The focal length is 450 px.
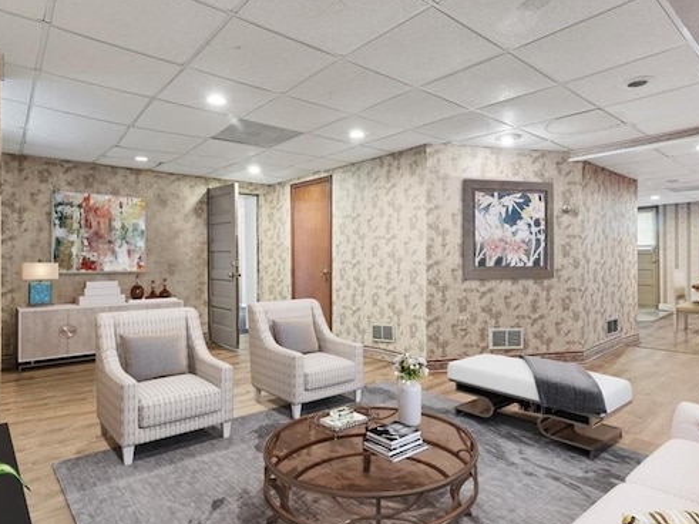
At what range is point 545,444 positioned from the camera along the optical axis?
3125 mm

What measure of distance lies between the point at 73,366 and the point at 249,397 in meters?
2.68

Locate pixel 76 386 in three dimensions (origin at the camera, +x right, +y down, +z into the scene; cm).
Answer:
(-276, 126, 451)

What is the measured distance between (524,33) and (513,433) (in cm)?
269

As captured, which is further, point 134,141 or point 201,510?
point 134,141

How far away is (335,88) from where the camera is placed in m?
3.37

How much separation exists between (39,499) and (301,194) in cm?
521

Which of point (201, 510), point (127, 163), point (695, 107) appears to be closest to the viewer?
point (201, 510)

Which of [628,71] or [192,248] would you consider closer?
[628,71]

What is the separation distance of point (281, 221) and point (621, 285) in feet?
17.3

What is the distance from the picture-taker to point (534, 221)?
5502 mm

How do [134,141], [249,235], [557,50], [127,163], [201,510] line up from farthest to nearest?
[249,235], [127,163], [134,141], [557,50], [201,510]

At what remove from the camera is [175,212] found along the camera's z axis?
6766 mm

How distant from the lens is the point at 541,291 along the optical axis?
552 cm

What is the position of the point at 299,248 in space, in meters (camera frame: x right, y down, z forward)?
(-0.78, -0.22, 6.96)

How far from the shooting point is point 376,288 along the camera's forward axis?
573 cm

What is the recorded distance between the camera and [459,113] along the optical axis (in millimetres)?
3981

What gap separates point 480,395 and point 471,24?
261 cm

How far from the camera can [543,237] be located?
5530 millimetres

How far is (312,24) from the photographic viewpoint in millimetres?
2448

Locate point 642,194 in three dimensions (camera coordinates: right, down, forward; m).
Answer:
(5.65, -1.31, 8.69)

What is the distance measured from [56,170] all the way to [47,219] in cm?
66
